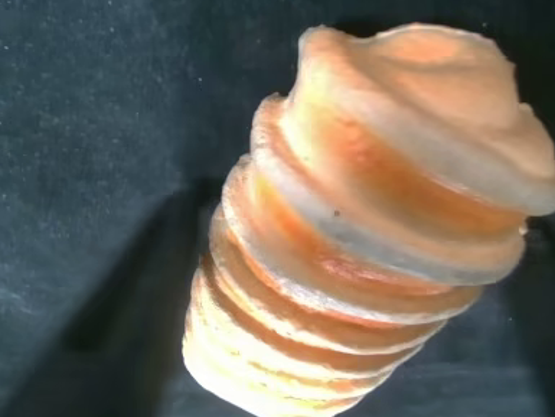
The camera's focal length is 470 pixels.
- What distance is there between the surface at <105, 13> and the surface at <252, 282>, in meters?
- 0.06 m
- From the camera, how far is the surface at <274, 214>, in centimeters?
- 8 cm
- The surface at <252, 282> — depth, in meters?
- 0.09 m
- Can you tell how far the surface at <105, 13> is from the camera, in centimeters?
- 9 cm
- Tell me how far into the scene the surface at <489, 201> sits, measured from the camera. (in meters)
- 0.07 m
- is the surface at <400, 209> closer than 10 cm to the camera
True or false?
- true
